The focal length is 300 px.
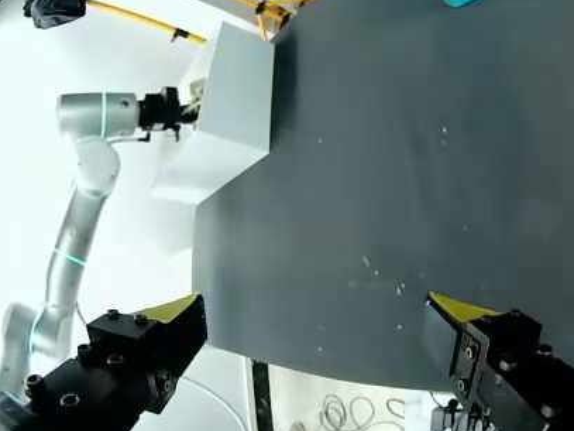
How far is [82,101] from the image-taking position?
0.462m

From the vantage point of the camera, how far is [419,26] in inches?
11.30

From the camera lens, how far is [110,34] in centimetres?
141.7

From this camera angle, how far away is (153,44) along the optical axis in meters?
1.576

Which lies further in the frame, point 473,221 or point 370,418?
point 370,418

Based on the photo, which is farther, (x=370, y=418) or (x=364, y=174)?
(x=370, y=418)

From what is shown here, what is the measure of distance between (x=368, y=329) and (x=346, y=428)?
125.6cm

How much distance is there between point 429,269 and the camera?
0.821 feet

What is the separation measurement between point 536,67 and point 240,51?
526 millimetres

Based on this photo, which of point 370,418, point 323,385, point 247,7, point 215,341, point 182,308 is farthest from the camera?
point 247,7

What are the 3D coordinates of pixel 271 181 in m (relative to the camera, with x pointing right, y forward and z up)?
(-0.027, 0.504, 0.057)

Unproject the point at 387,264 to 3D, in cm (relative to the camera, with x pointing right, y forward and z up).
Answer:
(10.2, 29.1, -5.2)

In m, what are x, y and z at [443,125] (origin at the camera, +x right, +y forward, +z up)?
(0.154, 0.256, 0.088)

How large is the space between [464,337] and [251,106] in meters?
0.528

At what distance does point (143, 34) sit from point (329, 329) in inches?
80.48

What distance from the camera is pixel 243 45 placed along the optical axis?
0.544 m

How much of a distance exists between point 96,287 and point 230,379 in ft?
3.037

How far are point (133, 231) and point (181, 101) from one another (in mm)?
949

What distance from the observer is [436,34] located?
0.267 meters

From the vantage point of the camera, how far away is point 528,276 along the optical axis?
17.3 cm

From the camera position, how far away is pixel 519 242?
7.22 inches

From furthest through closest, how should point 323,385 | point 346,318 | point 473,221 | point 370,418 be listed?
point 323,385 > point 370,418 > point 346,318 > point 473,221

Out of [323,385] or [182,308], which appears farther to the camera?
[323,385]
